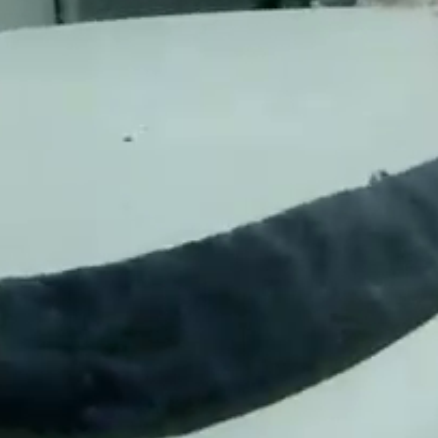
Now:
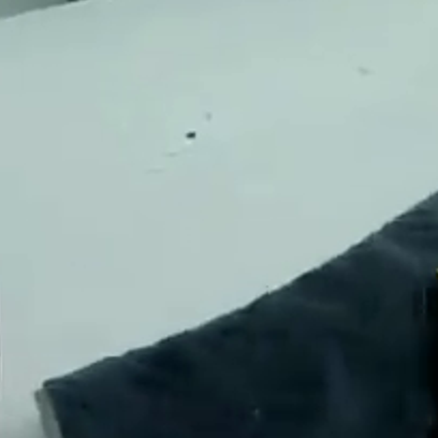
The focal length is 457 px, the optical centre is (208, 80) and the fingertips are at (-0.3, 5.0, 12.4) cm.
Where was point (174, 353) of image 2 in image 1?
[73, 281]
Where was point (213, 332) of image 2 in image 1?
[108, 271]
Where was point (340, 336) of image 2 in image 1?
[204, 288]
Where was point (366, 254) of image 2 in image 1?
[244, 236]
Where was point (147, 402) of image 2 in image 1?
[43, 309]
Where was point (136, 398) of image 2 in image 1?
[35, 305]
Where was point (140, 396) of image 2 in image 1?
[39, 304]
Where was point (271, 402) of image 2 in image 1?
[138, 328]
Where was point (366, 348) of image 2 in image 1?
[226, 301]
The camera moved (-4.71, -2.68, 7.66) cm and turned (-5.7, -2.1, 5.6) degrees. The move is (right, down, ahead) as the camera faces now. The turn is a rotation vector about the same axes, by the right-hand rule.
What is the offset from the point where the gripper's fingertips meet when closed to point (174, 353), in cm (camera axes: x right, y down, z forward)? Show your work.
In image 1: (73, 281)
Lens distortion: too large to triangulate
Depth ≈ 19.7 cm
Right of the camera ≈ -1.7 cm
Down from the camera ≈ 13.5 cm
From the fingertips = (right, down, depth) - fingertips = (-1.7, 13.5, 19.7) - (-0.3, 5.0, 12.4) = (-1.4, 8.5, 7.3) cm
Would closing now pinch that exact spot? no
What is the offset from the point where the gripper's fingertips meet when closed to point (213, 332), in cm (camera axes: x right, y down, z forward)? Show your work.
In image 1: (108, 271)
Lens distortion: too large to triangulate
Depth ≈ 20.8 cm
Right of the camera ≈ 0.2 cm
Down from the camera ≈ 12.9 cm
From the fingertips = (right, down, depth) - fingertips = (0.2, 12.9, 20.8) - (-0.3, 5.0, 12.4) = (0.5, 7.9, 8.4) cm
Would closing now pinch that exact spot? no
